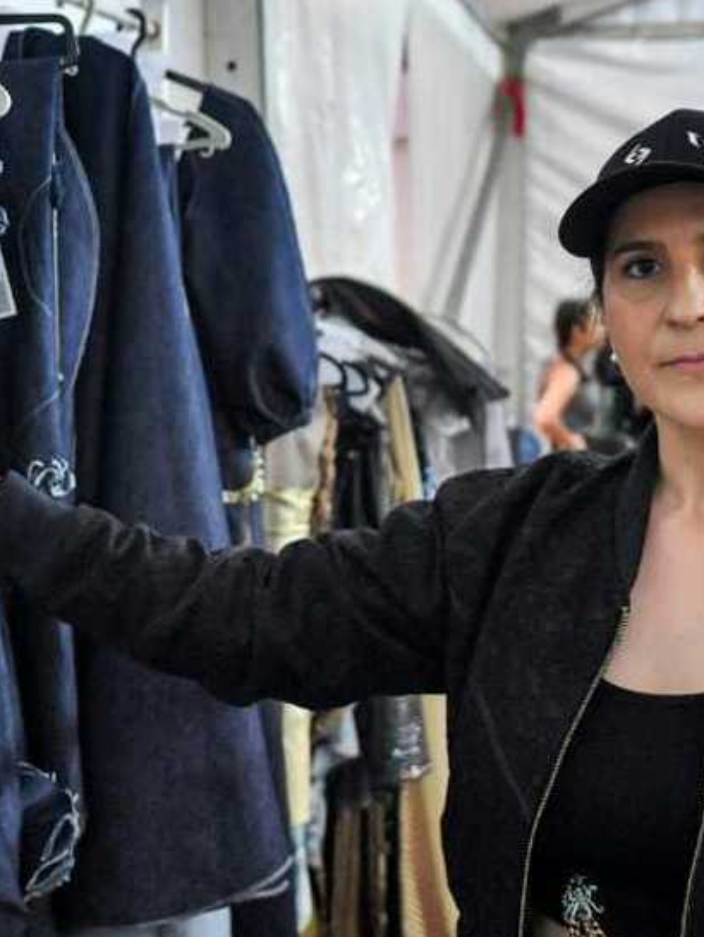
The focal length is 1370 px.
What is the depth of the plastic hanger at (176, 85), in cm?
157.2
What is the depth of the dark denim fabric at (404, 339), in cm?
238.1
